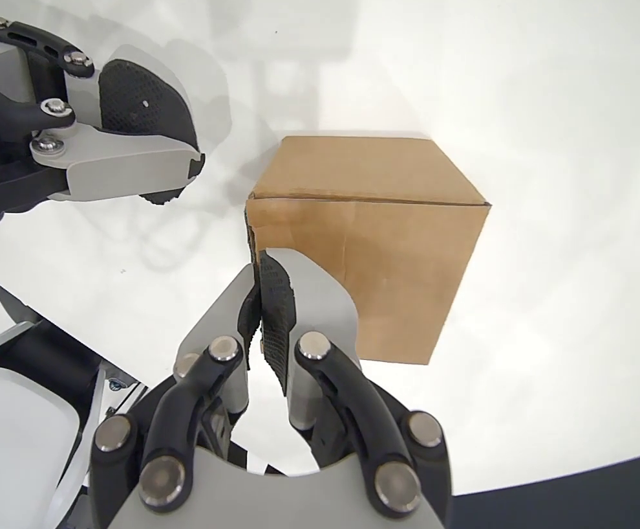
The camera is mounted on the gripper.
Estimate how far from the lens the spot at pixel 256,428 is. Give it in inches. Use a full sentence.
Along the camera's viewing axis, the spot at pixel 256,428 is 14.5 in out.

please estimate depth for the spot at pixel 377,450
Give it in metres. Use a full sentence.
Looking through the camera, the spot at pixel 377,450 is about 0.060 m away.

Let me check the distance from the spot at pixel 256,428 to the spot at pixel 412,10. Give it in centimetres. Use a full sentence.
The estimated distance from the spot at pixel 412,10 to the spot at pixel 256,428 is 40.9 cm.

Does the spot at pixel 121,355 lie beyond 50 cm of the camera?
no

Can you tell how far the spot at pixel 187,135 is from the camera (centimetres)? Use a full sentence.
Along the camera's viewing axis, the spot at pixel 187,135 is 11.5 cm out.

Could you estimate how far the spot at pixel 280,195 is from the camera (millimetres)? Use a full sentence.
The z-distance from the camera to the spot at pixel 280,195 is 105 mm.

